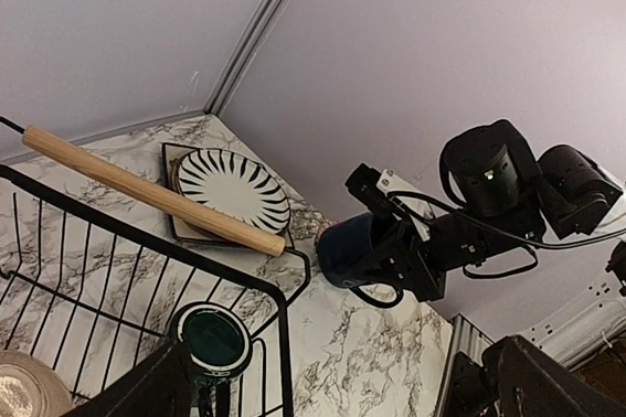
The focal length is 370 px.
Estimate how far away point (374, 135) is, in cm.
71.6
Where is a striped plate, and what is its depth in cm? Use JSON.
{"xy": [218, 179], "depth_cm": 60.1}
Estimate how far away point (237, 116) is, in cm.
82.8
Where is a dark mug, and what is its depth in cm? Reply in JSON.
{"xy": [346, 243], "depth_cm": 42.5}
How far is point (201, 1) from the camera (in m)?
0.552
